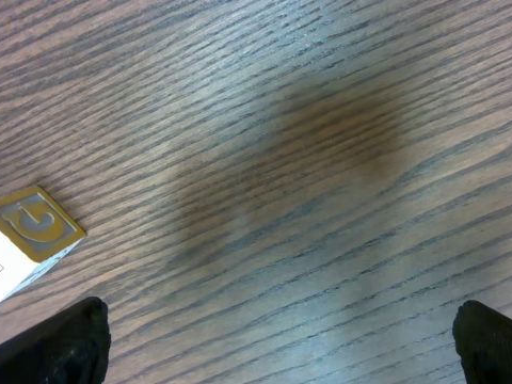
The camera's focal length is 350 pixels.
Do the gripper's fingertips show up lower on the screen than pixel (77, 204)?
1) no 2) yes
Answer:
2
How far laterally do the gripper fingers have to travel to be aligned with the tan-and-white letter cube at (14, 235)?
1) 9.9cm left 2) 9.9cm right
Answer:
1
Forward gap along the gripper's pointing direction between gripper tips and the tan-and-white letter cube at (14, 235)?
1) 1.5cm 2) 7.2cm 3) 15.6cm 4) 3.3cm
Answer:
4
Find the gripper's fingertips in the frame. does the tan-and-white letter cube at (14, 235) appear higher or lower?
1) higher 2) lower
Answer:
1
